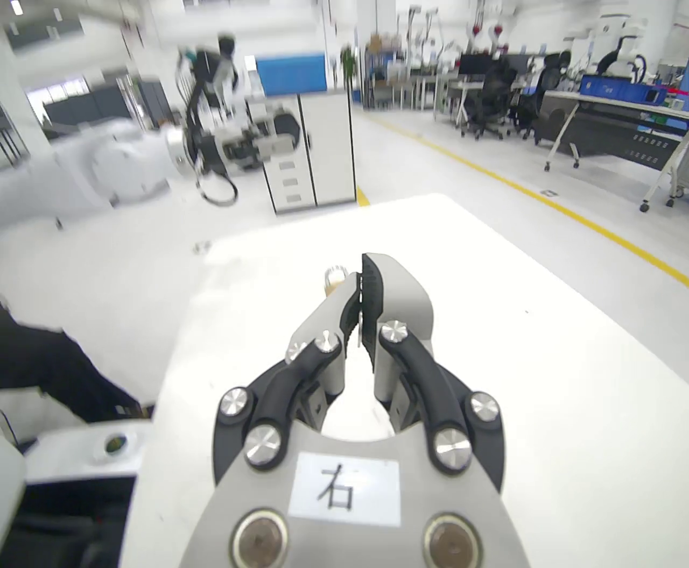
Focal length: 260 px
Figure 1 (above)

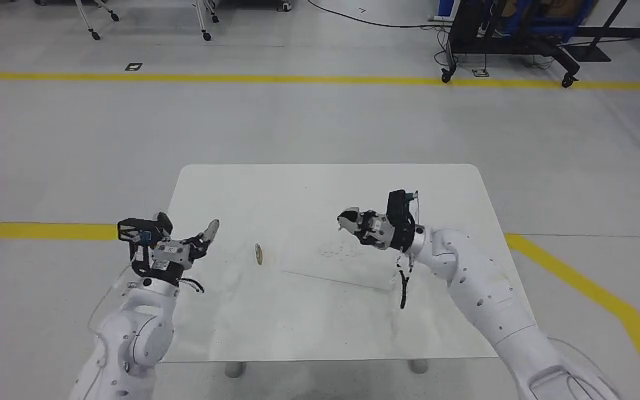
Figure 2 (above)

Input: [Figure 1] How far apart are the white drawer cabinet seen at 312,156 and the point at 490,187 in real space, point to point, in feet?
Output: About 5.2 ft
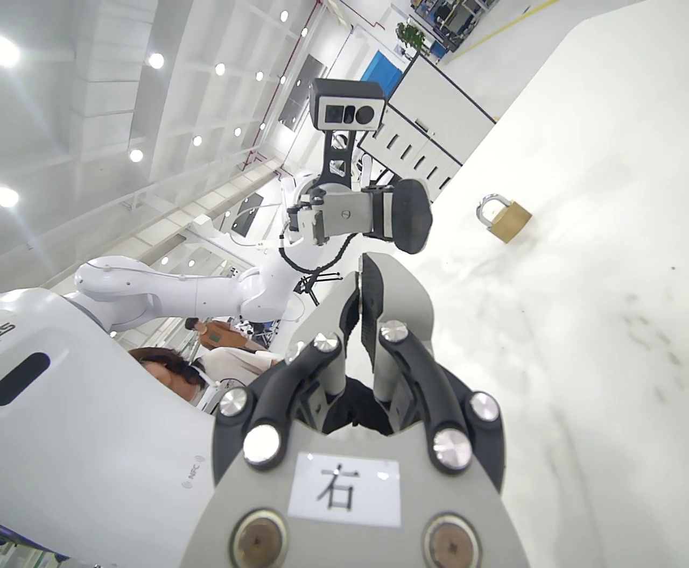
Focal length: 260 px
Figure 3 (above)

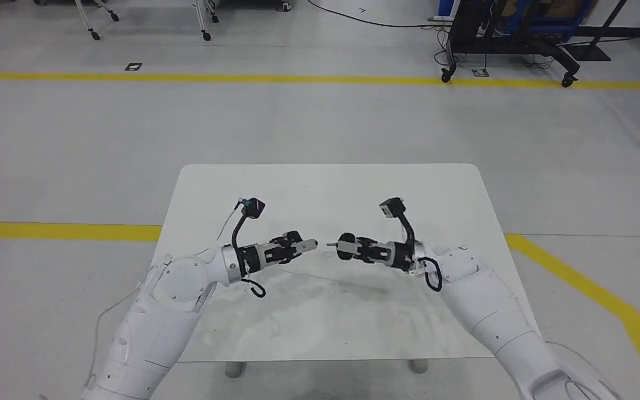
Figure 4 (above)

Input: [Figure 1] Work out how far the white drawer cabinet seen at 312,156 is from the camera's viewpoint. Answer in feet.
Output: About 6.1 ft
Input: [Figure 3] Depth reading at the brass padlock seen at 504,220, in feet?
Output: About 1.0 ft
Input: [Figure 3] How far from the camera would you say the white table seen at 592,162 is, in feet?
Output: About 0.8 ft
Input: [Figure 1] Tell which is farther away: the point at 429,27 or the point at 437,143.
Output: The point at 429,27
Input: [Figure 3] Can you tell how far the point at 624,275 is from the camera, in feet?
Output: About 0.6 ft
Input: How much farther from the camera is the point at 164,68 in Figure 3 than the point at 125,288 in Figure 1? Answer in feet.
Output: 4.6 ft
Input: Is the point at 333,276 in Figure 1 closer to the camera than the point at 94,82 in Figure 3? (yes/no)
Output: Yes
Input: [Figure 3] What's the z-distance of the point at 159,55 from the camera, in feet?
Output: About 9.5 ft
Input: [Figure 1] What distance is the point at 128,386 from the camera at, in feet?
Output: About 3.6 ft
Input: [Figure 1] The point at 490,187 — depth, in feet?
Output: About 7.5 ft
